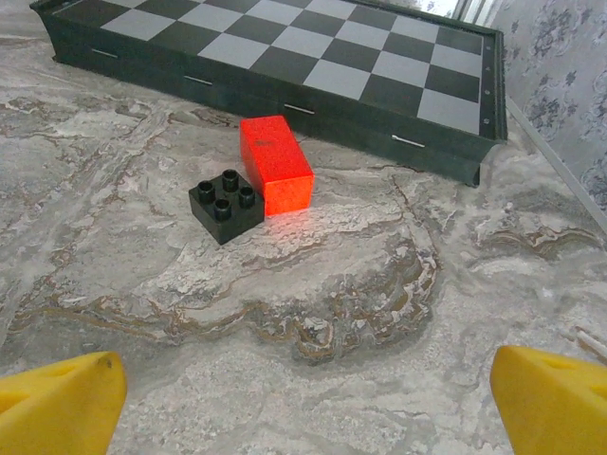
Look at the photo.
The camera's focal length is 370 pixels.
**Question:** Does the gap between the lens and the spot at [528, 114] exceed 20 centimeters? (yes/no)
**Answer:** yes

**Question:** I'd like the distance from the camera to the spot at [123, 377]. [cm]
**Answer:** 9.6 centimeters

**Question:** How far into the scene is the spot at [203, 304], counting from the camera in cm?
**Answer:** 18.7 centimeters

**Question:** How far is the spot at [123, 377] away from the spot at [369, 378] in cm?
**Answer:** 11.4 centimeters

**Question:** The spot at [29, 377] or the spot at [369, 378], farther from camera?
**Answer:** the spot at [369, 378]

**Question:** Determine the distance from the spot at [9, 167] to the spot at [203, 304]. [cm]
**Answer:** 16.0 centimeters

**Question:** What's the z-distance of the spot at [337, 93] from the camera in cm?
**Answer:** 24.8 centimeters

